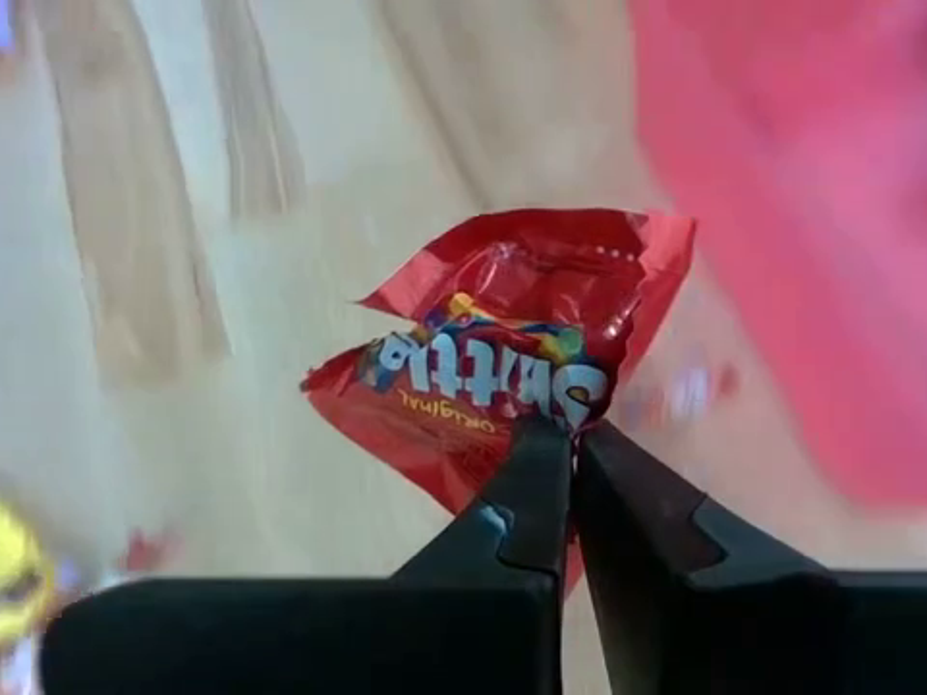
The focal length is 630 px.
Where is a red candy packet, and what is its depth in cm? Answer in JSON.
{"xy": [535, 292], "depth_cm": 10.9}
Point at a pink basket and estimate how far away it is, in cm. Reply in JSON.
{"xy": [823, 107], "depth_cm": 24.8}
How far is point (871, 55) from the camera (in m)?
0.258
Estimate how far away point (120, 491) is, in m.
0.196
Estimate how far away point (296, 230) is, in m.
0.231
